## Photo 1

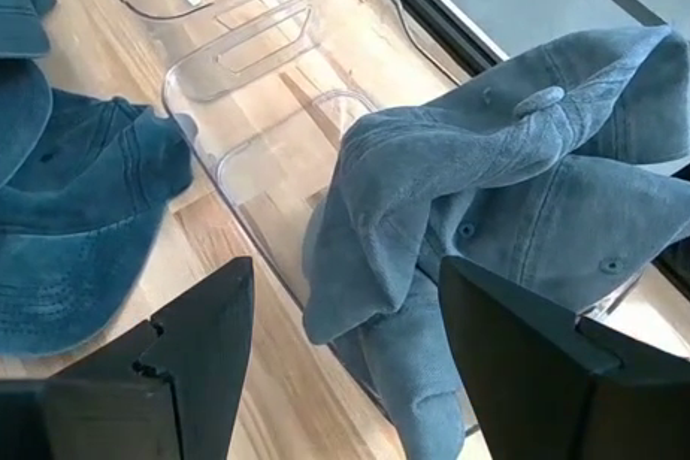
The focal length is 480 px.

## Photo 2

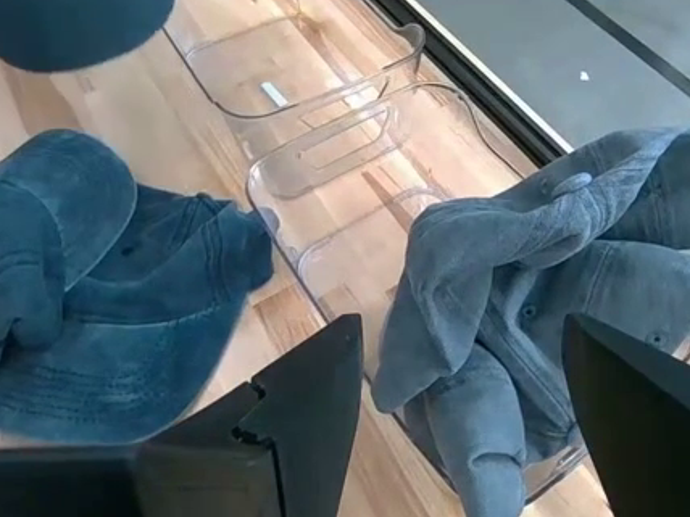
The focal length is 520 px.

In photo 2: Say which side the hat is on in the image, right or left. left
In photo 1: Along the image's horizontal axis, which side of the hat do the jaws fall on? right
